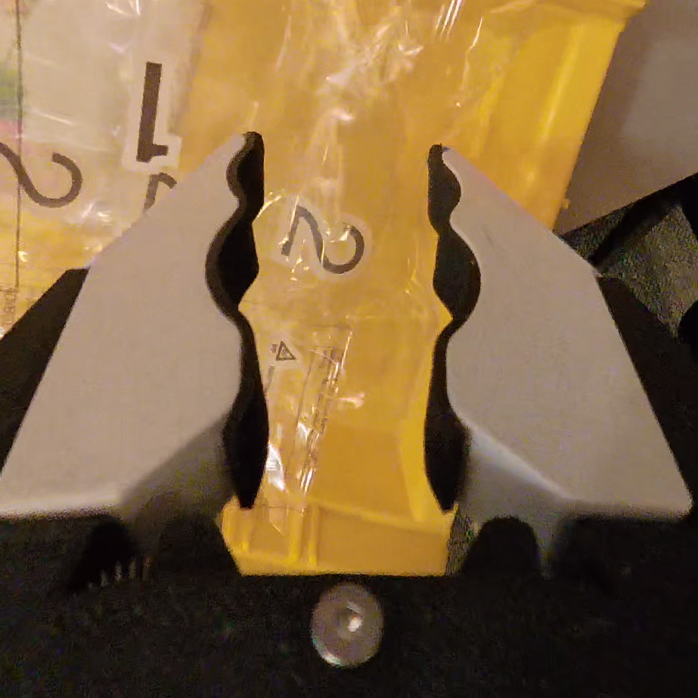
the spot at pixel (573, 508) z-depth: 3 inches
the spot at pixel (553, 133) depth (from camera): 7 inches
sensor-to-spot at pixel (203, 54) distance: 7 inches
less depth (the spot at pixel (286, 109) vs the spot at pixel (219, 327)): the spot at pixel (219, 327)
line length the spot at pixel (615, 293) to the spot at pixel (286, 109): 6 inches
